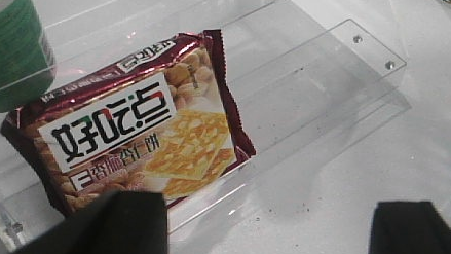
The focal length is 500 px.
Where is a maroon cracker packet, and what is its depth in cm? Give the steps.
Location: (149, 123)
Opposite edges: (41, 180), (229, 93)
Span in the image = sqrt((229 - 41)**2 + (180 - 93)**2) = 207 px
True span ~ 13.3 cm
Depth = focal length * true span / span in the image = 500 * 13.3 / 207 = 32.1 cm
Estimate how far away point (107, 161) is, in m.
0.320
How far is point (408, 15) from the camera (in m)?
0.554
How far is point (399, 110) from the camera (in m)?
0.469
